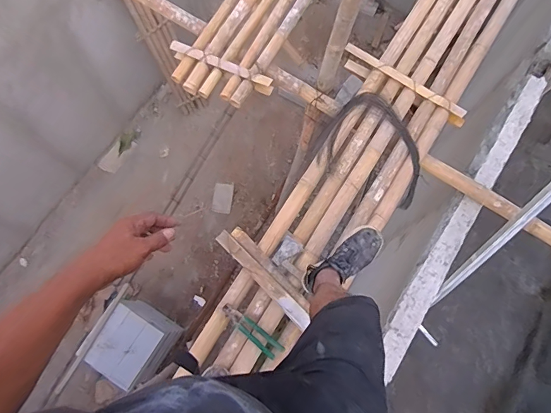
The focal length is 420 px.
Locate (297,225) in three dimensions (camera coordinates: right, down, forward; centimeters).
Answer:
(8.2, 7.0, 152.8)

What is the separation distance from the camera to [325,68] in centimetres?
155.3

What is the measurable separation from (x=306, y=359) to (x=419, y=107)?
4.037 feet

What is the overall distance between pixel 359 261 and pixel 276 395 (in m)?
0.68

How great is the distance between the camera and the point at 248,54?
1.66 meters

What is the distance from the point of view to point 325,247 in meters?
1.53

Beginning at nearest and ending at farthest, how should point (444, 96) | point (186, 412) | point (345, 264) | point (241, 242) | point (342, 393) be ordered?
point (186, 412) → point (342, 393) → point (345, 264) → point (241, 242) → point (444, 96)

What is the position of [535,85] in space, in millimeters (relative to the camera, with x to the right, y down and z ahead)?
(1108, -516, 1789)

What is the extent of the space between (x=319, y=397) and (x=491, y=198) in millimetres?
1247

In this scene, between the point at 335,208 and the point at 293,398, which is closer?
the point at 293,398

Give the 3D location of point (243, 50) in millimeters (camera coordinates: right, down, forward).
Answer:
(-128, -623, 1679)

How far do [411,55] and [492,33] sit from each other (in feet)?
1.19

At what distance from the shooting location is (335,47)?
4.724ft

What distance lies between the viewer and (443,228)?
5.408 ft

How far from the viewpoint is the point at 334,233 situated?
60.66 inches

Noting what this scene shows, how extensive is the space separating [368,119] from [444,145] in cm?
116.1

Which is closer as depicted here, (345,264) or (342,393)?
(342,393)

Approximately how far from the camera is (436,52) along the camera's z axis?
169.8 cm

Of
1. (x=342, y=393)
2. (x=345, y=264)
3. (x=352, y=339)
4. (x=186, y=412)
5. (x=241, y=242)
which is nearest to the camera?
(x=186, y=412)

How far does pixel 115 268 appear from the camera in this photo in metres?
0.56

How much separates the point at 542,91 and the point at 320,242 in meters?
1.18

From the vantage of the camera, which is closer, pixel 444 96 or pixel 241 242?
pixel 241 242

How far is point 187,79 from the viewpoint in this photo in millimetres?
1653
